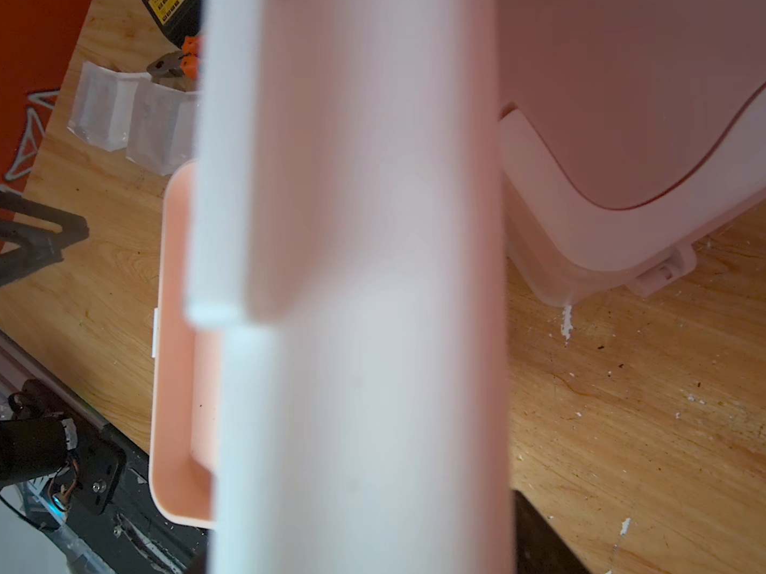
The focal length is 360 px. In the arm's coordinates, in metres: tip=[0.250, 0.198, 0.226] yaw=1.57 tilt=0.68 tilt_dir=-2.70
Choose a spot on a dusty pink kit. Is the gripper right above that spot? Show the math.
Dusty pink kit: pixel (664, 103)
Going straight down, the gripper lands at: (474, 412)
Offset right in the picture ≈ 0.091 m
Offset up in the picture ≈ 0.129 m
Picture right, in the arm's axes = (cos(yaw), sin(yaw)) = (cos(1.57), sin(1.57)) = (0.001, 1.000)
Picture up, in the arm's axes = (-sin(yaw), cos(yaw)) = (-1.000, 0.001)
Move = offset right · picture right + offset up · picture up = 0.091 · (0.001, 1.000) + 0.129 · (-1.000, 0.001) = (-0.129, 0.091) m
Goal = tip + move = (0.250, 0.198) + (-0.129, 0.091) = (0.121, 0.289) m
Length of the move = √((-0.129)² + 0.091²) = 0.158 m
Lined up (within 0.02 m)? 0.158 ≥ 0.02, so no
